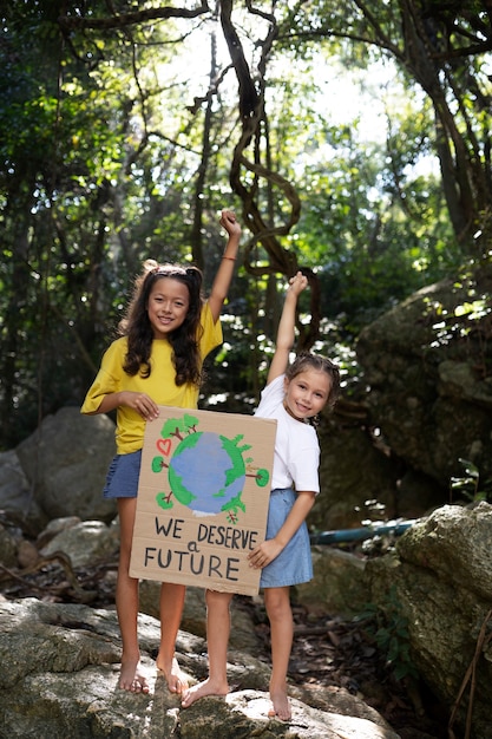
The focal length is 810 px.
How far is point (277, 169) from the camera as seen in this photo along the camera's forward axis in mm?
9273

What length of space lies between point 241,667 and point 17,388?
8462mm

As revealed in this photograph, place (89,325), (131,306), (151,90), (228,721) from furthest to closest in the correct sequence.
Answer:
(89,325), (151,90), (131,306), (228,721)

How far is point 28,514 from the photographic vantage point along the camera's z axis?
8.52m

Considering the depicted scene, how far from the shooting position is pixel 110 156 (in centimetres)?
780

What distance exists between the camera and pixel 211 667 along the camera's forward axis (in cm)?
273

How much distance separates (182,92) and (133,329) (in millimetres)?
7084

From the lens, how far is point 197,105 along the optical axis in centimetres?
391

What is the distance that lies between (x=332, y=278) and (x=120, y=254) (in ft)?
9.69

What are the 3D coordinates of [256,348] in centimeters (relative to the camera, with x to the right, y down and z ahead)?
(9, -18, 688)

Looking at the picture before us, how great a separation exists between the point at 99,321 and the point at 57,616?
672 centimetres

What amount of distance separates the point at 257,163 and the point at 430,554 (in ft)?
7.01

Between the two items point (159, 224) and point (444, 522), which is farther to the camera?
point (159, 224)

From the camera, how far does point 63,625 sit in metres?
3.50

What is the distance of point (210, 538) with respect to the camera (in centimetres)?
274

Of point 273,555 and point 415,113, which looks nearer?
point 273,555

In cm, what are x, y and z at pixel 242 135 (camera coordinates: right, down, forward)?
(-2, -112, 386)

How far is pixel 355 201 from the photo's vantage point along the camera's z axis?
12875 millimetres

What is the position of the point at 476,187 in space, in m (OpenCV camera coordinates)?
(1.77, -1.40, 6.21)

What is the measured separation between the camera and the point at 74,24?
12.7 feet

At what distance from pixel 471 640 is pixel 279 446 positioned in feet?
4.30

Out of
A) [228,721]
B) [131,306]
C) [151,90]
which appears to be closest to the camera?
[228,721]

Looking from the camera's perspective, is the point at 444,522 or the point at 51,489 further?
the point at 51,489
